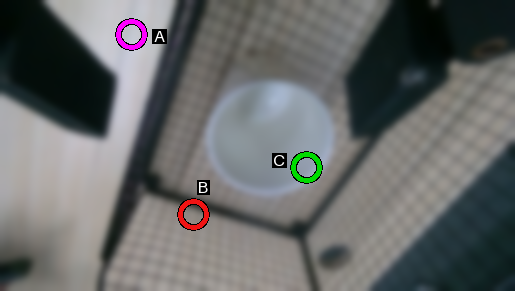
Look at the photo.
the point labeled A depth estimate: 8.8 inches
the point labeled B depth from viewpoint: 12.6 inches
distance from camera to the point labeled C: 6.9 inches
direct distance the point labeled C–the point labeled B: 7.6 inches
